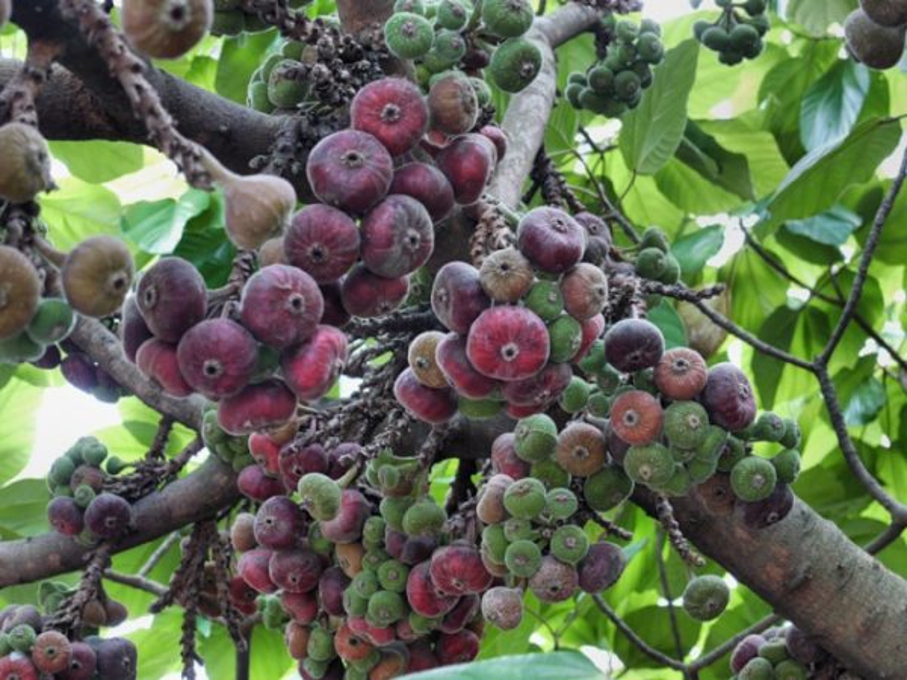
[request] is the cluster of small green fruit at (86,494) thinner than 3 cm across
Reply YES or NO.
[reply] NO
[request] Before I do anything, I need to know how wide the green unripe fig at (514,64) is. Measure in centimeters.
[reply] around 2.7 cm
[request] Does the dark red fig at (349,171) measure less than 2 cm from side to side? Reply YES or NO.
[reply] NO
